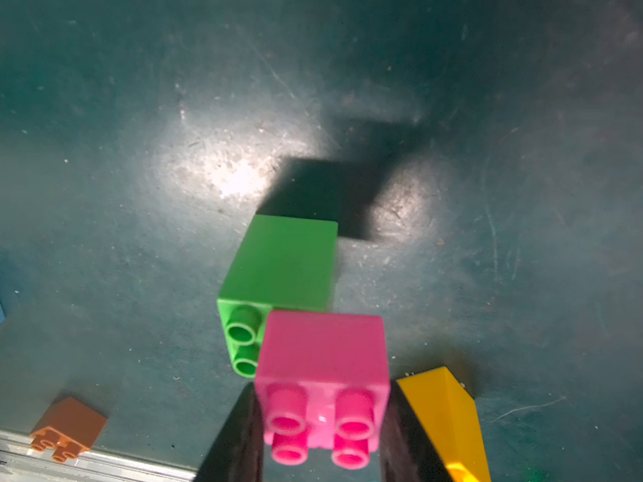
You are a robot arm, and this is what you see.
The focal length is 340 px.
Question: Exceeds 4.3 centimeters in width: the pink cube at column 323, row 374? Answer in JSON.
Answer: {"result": false}

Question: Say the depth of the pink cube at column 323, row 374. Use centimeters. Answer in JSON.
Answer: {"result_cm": 8.2}

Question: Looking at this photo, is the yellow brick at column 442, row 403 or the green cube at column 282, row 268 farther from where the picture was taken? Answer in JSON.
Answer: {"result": "yellow brick"}

